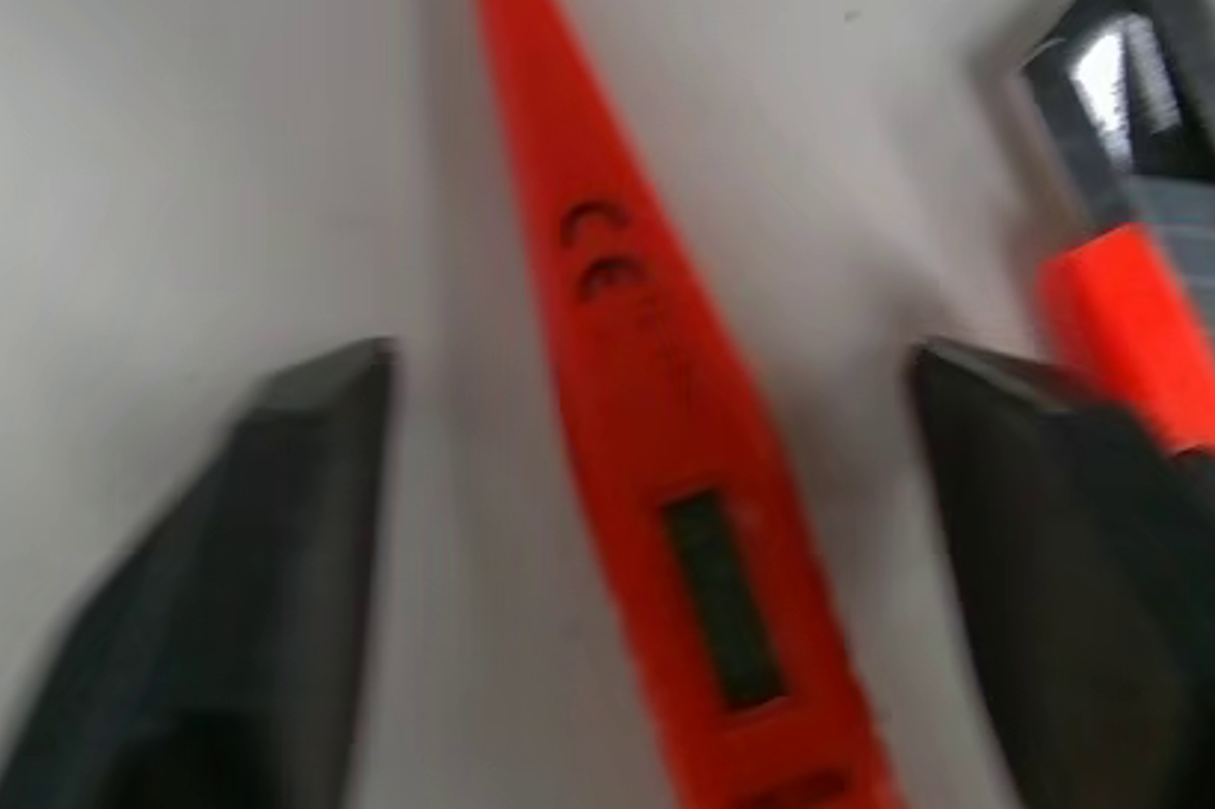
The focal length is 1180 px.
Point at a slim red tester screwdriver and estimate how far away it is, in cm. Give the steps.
Pixel: (653, 469)
Edges: (558, 418), (743, 355)
Size in pixels = sqrt((743 - 558)**2 + (418 - 355)**2) = 195 px
Real size ~ 1.6 cm
Distance = focal length * real size / size in pixels = 1180 * 1.6 / 195 = 9.7 cm
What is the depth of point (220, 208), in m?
0.105
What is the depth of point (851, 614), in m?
0.102
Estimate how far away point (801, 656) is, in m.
0.092
